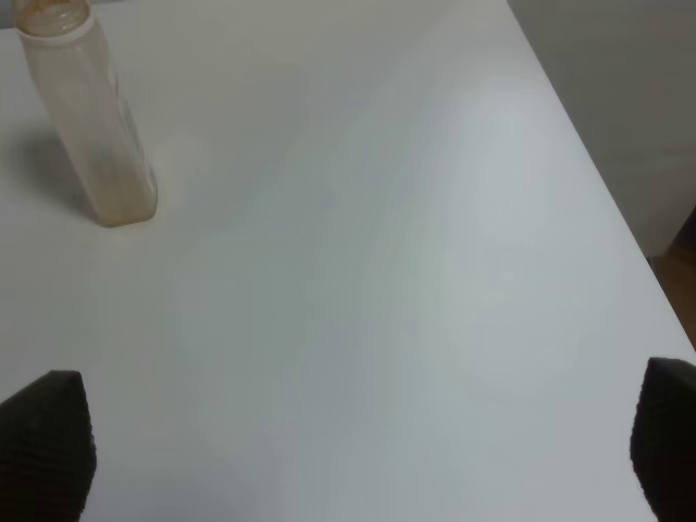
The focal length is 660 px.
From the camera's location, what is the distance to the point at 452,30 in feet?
2.061

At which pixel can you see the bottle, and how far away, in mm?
(94,120), 398 mm

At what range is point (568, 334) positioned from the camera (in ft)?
1.360

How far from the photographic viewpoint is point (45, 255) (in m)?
0.446

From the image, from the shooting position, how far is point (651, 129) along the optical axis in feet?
3.511

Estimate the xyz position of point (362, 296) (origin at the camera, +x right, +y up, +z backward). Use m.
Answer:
(0.008, -0.022, -0.430)

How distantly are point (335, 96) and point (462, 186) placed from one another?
14.3 centimetres

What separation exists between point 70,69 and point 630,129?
0.924 meters

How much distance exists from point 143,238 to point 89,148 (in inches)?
2.87

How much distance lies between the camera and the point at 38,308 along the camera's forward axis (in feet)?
1.374

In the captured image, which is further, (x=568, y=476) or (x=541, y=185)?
(x=541, y=185)

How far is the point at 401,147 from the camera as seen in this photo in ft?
1.714

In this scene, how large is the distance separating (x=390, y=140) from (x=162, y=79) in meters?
0.205

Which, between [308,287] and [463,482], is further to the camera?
[308,287]

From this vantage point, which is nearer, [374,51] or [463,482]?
[463,482]

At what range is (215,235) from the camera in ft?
1.512

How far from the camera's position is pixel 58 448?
4.10 inches

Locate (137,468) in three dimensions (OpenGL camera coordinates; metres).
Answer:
(-0.113, -0.110, -0.356)
